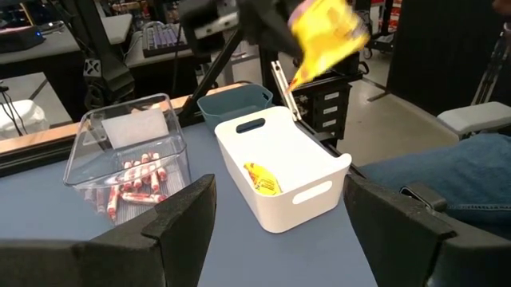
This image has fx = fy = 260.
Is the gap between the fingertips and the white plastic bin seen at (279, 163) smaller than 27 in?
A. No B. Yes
B.
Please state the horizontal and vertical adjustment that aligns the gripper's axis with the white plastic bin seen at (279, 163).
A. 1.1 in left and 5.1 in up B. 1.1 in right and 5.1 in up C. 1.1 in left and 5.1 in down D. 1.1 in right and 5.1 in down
D.
